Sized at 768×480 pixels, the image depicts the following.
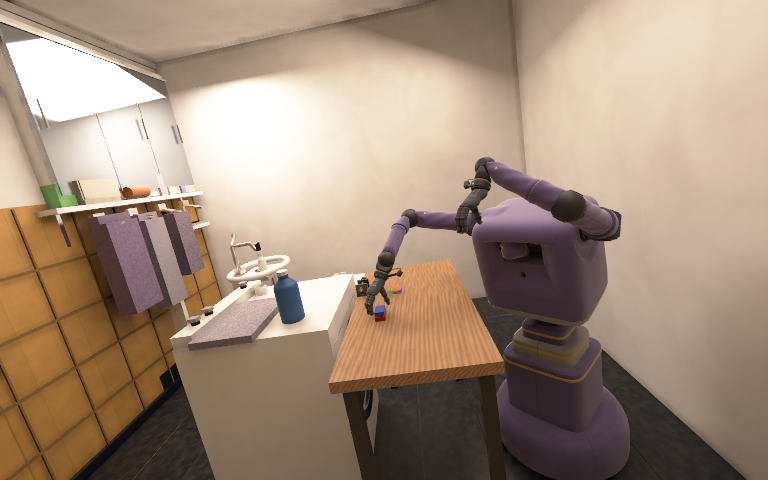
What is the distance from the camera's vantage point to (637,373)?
6.077 ft

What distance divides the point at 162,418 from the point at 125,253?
1177mm

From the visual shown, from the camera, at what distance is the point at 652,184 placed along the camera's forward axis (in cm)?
151.3

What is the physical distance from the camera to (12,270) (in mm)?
1702

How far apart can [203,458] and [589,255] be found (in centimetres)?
224.0

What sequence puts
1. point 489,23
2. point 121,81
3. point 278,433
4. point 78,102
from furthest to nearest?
1. point 489,23
2. point 121,81
3. point 78,102
4. point 278,433

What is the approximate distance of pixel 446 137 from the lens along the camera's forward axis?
2992 mm

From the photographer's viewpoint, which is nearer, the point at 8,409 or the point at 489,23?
the point at 8,409

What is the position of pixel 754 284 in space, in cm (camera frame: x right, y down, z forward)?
(126.8, 15.2, 112.5)

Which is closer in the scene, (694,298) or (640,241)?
(694,298)

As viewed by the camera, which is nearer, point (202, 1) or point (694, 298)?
point (694, 298)

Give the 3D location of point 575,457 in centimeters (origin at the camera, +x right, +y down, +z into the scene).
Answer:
(77.6, 88.1, 133.2)

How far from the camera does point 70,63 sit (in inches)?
82.30

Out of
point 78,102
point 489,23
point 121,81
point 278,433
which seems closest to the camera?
point 278,433

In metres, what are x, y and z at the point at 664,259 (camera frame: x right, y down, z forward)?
(1.292, 0.090, 1.514)

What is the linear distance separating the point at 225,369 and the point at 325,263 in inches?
79.40

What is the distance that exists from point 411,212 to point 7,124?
7.350 feet

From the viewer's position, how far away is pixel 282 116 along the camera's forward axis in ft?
9.926

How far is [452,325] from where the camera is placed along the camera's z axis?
3.994 feet

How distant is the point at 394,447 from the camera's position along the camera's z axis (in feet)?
5.606

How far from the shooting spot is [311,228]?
3240mm

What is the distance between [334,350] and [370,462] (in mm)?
397

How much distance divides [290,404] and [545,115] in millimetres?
2524
